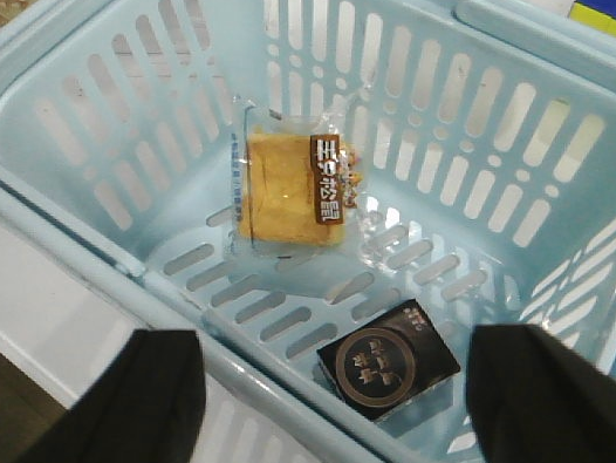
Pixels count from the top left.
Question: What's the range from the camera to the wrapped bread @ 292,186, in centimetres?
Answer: Approx. 38.5 centimetres.

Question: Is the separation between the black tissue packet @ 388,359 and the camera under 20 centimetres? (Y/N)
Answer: N.

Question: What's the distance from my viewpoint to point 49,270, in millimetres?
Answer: Approx. 433 millimetres.

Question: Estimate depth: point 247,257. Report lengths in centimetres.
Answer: Approx. 42.5 centimetres.

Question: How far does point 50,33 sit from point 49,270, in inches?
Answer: Approx. 7.8 inches.

